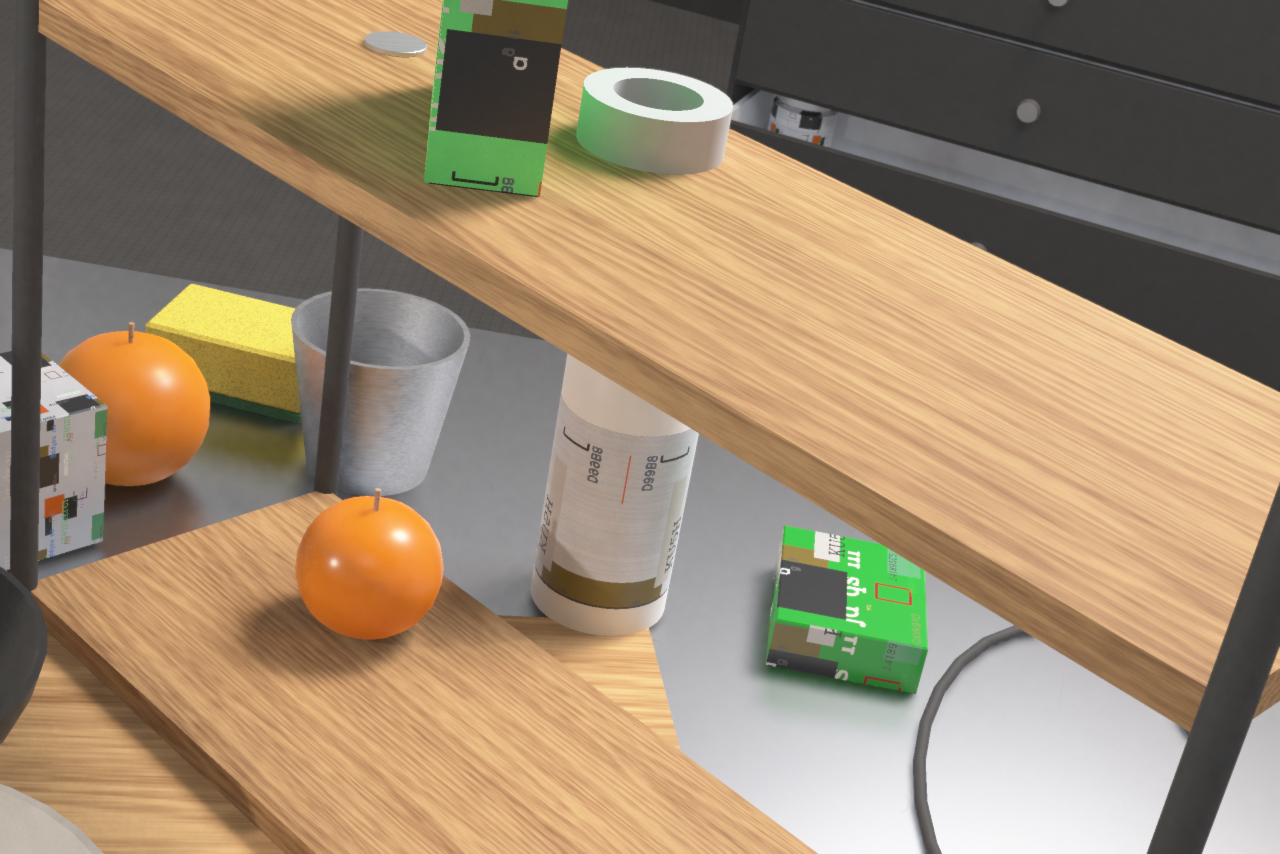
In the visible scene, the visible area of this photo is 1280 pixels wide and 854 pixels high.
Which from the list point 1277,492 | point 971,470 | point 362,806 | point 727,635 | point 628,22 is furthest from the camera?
point 628,22

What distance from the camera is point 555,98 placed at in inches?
28.54

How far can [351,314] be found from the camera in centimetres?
92.0

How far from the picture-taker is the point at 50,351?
1.076 metres

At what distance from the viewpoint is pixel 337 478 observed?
3.160 ft

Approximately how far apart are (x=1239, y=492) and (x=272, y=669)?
0.444 meters

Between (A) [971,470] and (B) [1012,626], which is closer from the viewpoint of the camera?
(A) [971,470]

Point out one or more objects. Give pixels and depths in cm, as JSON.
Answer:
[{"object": "sponge", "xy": [236, 348], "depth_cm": 103.5}, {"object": "box", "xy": [847, 611], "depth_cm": 92.3}]

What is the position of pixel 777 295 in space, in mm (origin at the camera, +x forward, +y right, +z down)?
(600, 42, -40)

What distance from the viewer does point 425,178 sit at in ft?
2.074

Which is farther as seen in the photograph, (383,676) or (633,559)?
(633,559)

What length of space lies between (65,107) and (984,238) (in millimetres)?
1631

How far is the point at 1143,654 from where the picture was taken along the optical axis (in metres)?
0.456

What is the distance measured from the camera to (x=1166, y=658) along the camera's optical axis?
17.86 inches

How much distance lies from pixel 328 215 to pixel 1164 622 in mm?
2611

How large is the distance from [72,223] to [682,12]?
176.4 centimetres

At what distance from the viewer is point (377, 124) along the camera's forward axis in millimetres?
673

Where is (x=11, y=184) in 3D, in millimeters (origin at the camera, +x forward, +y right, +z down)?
(2902, -920, -355)
